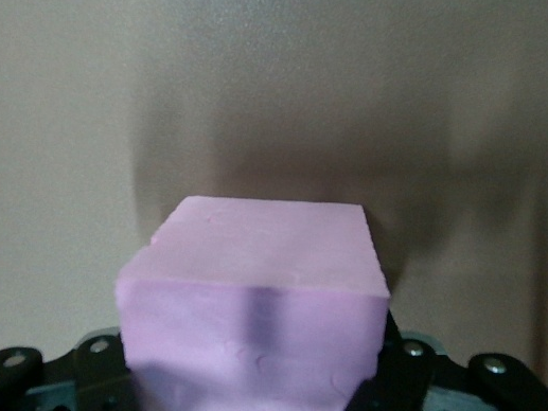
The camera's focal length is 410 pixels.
Are the gripper fingertips closer than 0.055 meters to the small pink matte foam cube at (252, 304)? Answer yes or no. Answer: no
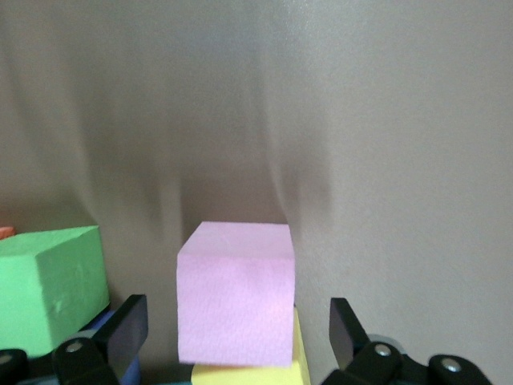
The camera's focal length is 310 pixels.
Are the gripper fingertips closer than 0.01 meters to the yellow block at (257, 373)? Answer yes or no. Answer: no
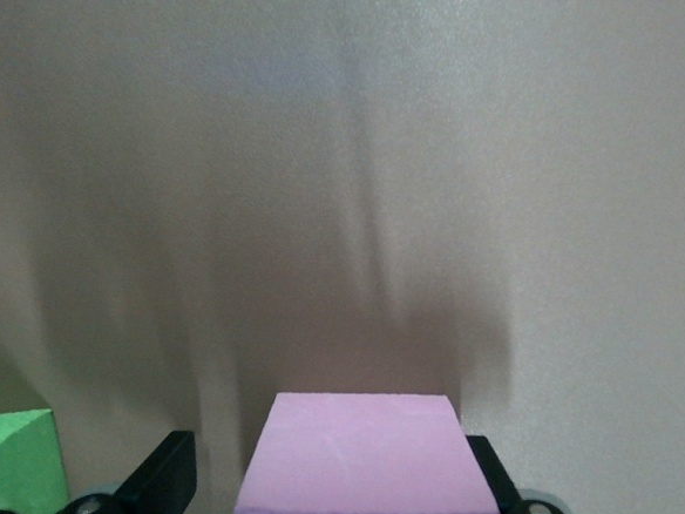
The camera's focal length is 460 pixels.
Are the gripper fingertips closer than 0.2 meters to the green block at (22, 478)? Answer yes or no. Answer: yes
